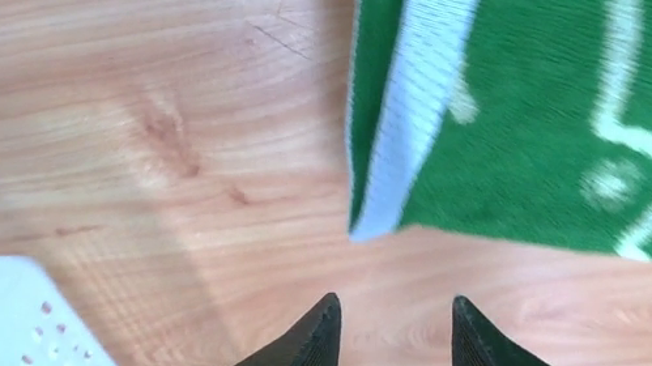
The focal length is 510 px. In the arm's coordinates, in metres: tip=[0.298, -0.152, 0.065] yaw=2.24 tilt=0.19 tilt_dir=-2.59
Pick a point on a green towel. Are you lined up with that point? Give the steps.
Green towel: at (580, 85)
Going straight down, the gripper lands at: (394, 227)
Gap right in the image ≈ 0.056 m
Gap up in the image ≈ 0.050 m
Image right, in the arm's axes = (cos(yaw), sin(yaw)) = (cos(2.24), sin(2.24)) = (-0.620, 0.784)
Image up, in the arm's axes = (-sin(yaw), cos(yaw)) = (-0.784, -0.620)
Move = gap right × image right + gap up × image up = 0.056 × (-0.620, 0.784) + 0.050 × (-0.784, -0.620) = (-0.074, 0.013) m
Target = tip + move = (0.298, -0.152) + (-0.074, 0.013) = (0.224, -0.139) m
Length of the move = √((-0.074)² + 0.013²) = 0.075 m
Lined up (within 0.02 m)? 0.075 ≥ 0.02, so no
